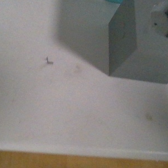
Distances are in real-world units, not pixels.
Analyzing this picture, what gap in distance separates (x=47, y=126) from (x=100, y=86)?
0.092 meters

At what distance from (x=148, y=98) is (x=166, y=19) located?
0.105 meters

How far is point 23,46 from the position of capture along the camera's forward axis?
30.0 centimetres

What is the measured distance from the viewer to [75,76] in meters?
0.305

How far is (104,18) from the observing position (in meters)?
0.355

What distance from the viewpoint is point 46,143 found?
0.259 meters

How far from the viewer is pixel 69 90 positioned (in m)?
0.294

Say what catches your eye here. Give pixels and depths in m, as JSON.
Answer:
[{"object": "round-recess cube", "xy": [158, 34], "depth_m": 0.262}]

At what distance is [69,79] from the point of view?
30.0 cm

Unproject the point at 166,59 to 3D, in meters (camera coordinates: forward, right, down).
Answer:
(0.268, 0.095, -0.028)

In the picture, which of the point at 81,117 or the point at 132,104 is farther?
the point at 132,104

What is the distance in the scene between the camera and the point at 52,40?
0.315 meters

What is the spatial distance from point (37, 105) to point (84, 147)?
0.078 meters

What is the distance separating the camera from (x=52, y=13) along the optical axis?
13.12 inches

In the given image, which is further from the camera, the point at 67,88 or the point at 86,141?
the point at 67,88

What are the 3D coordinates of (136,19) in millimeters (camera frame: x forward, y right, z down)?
(261, 58, -72)

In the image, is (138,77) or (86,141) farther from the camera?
(138,77)

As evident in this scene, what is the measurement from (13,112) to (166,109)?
0.692ft
